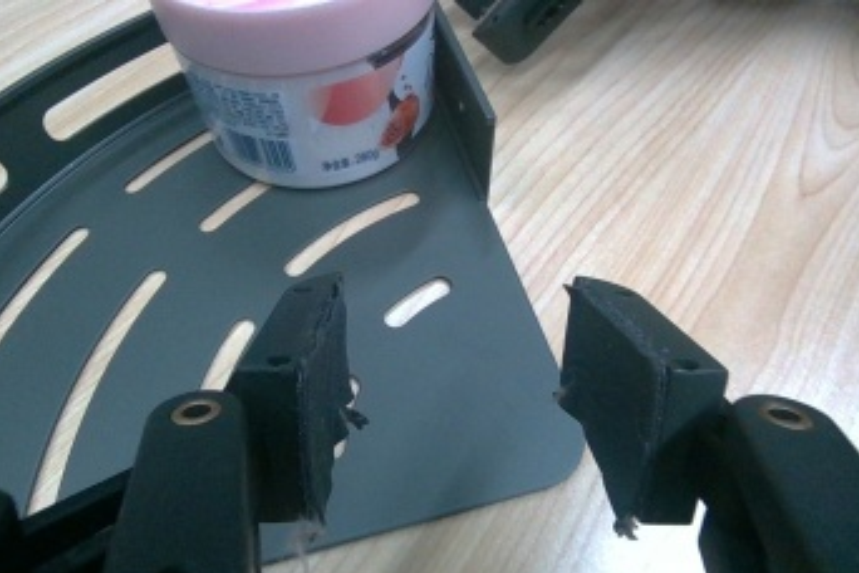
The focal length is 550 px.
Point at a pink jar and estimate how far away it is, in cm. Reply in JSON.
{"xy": [307, 69], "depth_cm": 16.1}
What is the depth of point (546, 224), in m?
0.196
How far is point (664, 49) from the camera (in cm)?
24.8
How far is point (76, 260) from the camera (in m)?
0.196
